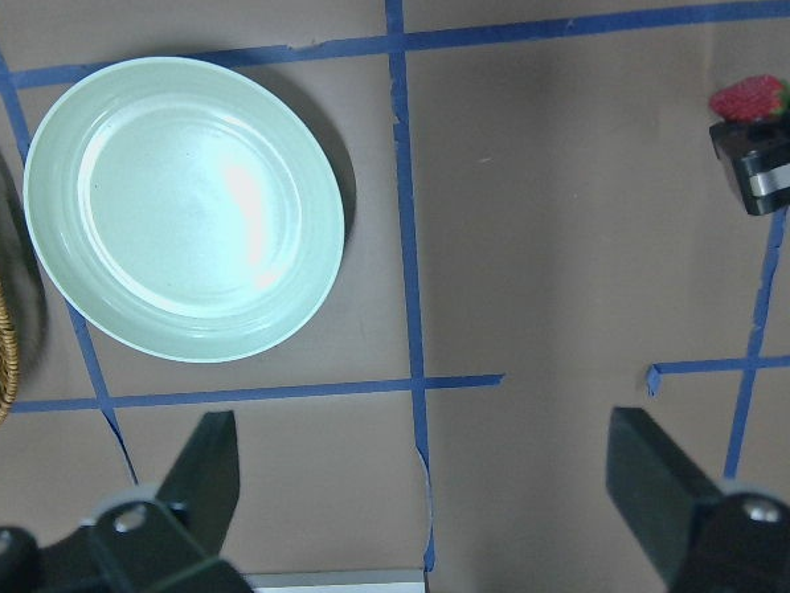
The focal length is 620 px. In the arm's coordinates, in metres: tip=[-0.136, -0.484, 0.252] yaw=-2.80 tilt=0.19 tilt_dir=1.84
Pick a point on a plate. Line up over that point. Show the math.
Plate: at (180, 208)
Spot straight below the gripper: (408, 180)
Offset right in the image ≈ -0.145 m
Offset up in the image ≈ -0.013 m
Image right, in the arm's axes = (cos(yaw), sin(yaw)) = (cos(-2.80), sin(-2.80)) = (-0.942, -0.335)
Image up, in the arm's axes = (-sin(yaw), cos(yaw)) = (0.335, -0.942)
Move = offset right × image right + offset up × image up = -0.145 × (-0.942, -0.335) + (-0.013) × (0.335, -0.942) = (0.132, 0.061) m
Goal = tip + move = (-0.136, -0.484) + (0.132, 0.061) = (-0.004, -0.423) m
Length of the move = √(0.132² + 0.061²) = 0.145 m
Lined up before moving (within 0.02 m)? 0.145 ≥ 0.02, so no
